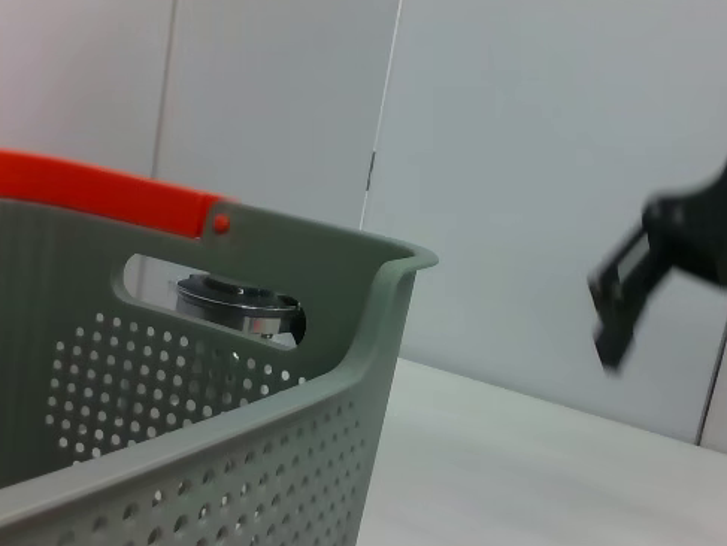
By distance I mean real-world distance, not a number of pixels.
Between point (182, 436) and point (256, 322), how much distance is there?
1.171 feet

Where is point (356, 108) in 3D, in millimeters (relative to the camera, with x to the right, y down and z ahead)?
(-7, -157, 870)

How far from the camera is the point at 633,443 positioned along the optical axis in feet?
2.637

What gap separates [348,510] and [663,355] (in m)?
0.562

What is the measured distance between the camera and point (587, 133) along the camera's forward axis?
2.781ft

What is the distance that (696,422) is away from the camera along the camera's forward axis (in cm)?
84.0

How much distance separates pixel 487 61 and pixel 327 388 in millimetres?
645

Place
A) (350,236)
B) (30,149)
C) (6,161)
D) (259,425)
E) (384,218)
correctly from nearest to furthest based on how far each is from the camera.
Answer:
(259,425) → (350,236) → (6,161) → (30,149) → (384,218)

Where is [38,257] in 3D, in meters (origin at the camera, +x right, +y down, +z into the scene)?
(-0.167, -0.008, 0.472)

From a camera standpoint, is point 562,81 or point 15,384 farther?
point 562,81

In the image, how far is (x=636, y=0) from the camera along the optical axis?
81.5 centimetres

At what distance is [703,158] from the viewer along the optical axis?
0.808m

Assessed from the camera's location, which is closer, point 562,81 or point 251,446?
point 251,446

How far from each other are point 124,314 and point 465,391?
47.5 cm

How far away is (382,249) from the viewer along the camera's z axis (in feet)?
1.305

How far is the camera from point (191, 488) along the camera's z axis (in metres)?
0.240

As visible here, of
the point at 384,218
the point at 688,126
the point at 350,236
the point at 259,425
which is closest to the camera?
the point at 259,425

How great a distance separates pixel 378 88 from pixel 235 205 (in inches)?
19.39

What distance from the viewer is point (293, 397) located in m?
0.276

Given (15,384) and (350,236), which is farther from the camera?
(15,384)

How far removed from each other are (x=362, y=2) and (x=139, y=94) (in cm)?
30.1

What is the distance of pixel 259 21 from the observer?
71.0 centimetres

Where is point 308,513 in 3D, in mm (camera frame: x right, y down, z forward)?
(-19, 84, 316)
